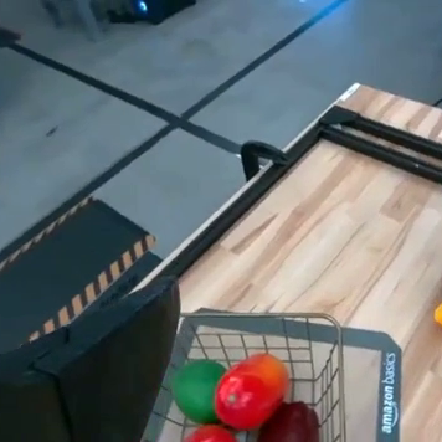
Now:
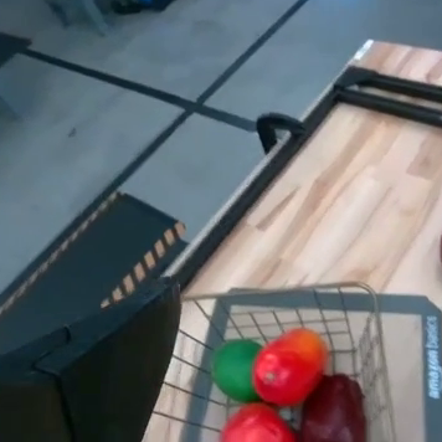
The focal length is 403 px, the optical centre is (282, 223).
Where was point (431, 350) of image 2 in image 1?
[387, 386]
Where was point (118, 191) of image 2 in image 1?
[90, 197]
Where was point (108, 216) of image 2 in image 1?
[77, 221]
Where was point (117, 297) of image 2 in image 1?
[76, 305]
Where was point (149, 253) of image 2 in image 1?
[115, 263]
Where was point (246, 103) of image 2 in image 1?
[230, 125]
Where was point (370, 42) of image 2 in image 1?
[356, 86]
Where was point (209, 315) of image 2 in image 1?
hidden
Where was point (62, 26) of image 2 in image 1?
[54, 26]
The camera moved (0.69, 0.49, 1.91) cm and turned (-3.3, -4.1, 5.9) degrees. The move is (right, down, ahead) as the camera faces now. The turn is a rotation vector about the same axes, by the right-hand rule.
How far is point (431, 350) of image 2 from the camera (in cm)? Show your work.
Same point in image 1: (387, 386)
Lens distortion: small
Without the rotation = (387, 386) rotated by (3.3, 4.1, -5.9) degrees = (431, 350)
Disparity in x = 431 - 431 = 0 px, too small to triangulate
Depth by eye ~ 45.7 cm
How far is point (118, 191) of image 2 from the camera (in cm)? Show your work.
Same point in image 1: (90, 197)
Lens distortion: small
Without the rotation = (90, 197) rotated by (3.3, 4.1, -5.9) degrees = (121, 193)
Disparity in x = 121 - 118 = 3 px, too small to triangulate
Depth by eye ~ 207.7 cm
